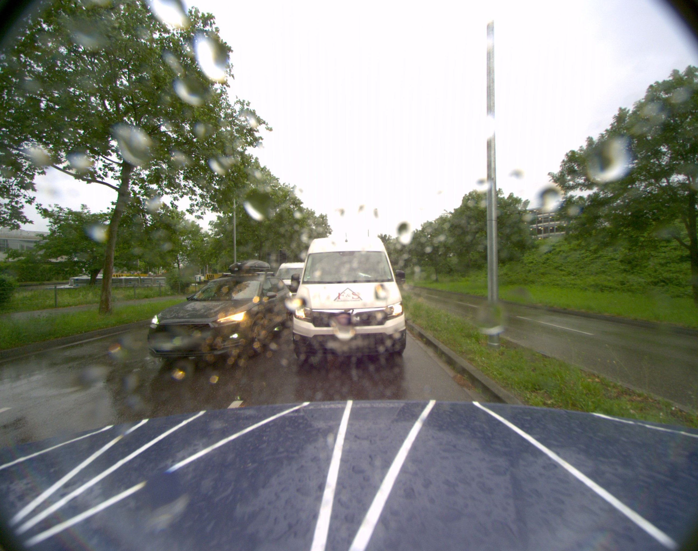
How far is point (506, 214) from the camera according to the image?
22198 millimetres

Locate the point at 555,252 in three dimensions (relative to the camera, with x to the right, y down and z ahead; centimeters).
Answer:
(2278, -282, 2720)

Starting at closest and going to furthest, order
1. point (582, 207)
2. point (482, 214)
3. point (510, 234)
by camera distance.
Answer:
point (582, 207), point (510, 234), point (482, 214)

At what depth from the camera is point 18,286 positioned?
1325 centimetres

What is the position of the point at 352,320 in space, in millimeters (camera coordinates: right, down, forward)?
(25, 657, 3798)

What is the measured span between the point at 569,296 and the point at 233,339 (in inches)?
745

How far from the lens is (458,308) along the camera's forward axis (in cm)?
1259

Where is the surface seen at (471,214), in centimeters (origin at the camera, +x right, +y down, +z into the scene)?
(1166, -620, 2367)

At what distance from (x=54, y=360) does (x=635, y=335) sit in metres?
17.4

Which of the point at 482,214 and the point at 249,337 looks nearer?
the point at 249,337

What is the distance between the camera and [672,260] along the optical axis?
15.1 m

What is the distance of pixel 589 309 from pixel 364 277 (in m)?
10.8

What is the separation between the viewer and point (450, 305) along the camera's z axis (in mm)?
13774

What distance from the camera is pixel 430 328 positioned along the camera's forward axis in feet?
20.8

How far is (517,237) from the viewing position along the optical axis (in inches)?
853

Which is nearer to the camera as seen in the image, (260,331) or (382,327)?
(382,327)

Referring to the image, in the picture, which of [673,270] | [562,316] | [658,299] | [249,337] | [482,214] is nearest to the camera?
[249,337]

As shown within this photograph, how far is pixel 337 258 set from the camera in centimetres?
522

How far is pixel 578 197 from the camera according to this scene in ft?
39.2

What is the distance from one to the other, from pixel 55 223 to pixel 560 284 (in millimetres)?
44292

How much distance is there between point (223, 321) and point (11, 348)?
18.8ft

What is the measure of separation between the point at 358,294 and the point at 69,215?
3307 centimetres

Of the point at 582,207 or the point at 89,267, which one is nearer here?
the point at 582,207
